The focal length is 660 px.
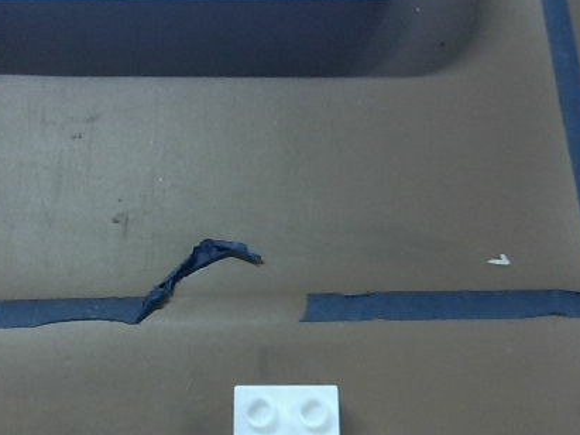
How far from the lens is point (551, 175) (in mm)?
245

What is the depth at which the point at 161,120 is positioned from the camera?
25.5 centimetres

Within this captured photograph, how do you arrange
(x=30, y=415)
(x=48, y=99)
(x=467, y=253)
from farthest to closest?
1. (x=48, y=99)
2. (x=467, y=253)
3. (x=30, y=415)

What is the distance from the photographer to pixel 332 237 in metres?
0.237

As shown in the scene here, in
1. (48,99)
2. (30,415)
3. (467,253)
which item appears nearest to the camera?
(30,415)

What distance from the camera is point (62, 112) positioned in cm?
25.7

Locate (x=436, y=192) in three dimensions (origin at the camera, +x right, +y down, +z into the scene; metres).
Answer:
(0.053, -0.009, 0.243)

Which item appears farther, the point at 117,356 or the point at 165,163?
the point at 165,163

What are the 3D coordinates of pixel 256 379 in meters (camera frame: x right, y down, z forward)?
(-0.011, 0.054, 0.218)

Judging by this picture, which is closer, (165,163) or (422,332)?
(422,332)

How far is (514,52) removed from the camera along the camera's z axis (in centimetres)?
26.5

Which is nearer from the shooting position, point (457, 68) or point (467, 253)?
point (467, 253)

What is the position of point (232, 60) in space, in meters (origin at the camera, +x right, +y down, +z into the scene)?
(-0.023, -0.062, 0.264)

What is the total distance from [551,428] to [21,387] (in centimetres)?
17.6

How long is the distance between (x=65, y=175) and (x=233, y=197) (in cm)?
6.5

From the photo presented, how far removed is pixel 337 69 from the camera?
0.262 meters

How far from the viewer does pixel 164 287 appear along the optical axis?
0.229 m

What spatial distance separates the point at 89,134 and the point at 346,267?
11.1cm

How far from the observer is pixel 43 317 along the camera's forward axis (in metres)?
0.226

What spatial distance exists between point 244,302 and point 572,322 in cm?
11.1

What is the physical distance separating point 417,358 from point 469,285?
1.25 inches

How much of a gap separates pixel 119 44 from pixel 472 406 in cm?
19.2

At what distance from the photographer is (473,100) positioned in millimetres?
257
